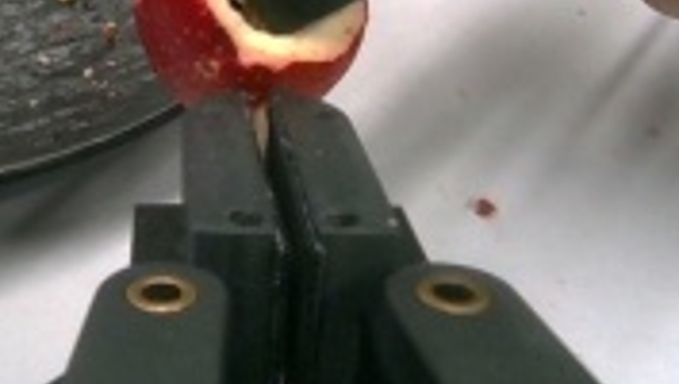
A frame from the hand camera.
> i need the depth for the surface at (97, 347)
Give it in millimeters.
62
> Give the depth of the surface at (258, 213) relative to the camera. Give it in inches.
3.1
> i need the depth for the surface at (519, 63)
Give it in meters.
0.238
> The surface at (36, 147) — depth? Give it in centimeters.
15.7
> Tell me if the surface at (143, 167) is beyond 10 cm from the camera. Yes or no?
Yes.
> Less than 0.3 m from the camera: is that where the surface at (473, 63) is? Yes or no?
Yes.
